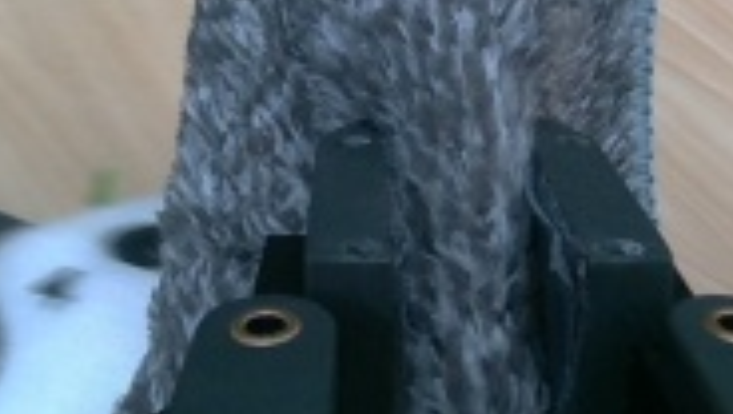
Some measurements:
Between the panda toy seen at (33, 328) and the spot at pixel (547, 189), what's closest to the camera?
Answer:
The spot at pixel (547, 189).
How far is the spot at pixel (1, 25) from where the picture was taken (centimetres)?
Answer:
37.3 cm.
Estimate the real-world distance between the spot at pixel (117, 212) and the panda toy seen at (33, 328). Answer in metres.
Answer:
0.038 m.
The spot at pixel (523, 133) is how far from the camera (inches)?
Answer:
3.5 in.
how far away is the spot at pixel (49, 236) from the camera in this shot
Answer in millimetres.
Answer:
210 mm.
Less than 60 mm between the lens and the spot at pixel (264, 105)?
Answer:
No.
